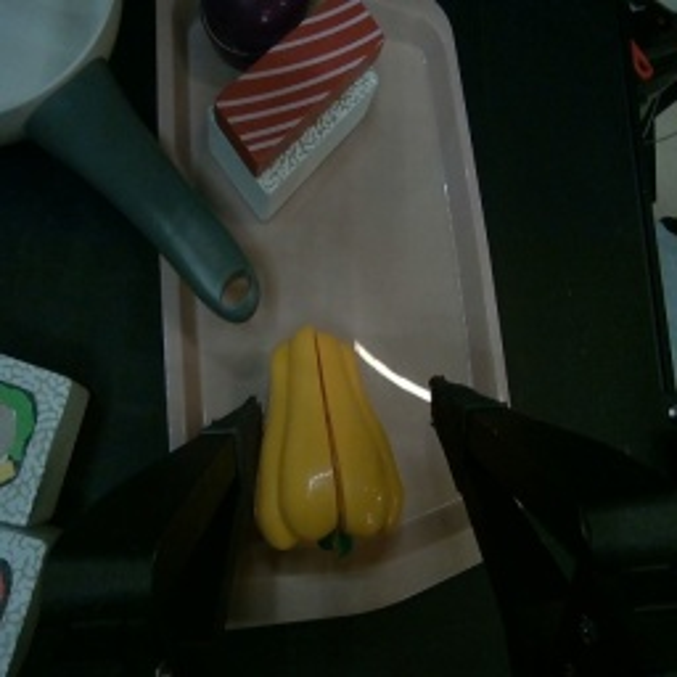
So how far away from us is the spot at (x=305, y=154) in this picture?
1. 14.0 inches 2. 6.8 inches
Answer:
2.
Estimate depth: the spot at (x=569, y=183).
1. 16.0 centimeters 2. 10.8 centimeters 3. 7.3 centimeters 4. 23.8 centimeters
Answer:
4.
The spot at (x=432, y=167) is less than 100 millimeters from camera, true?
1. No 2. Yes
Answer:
1.
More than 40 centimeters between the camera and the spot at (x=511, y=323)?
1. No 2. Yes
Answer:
1.
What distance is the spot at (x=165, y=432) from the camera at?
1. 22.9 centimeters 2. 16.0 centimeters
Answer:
2.
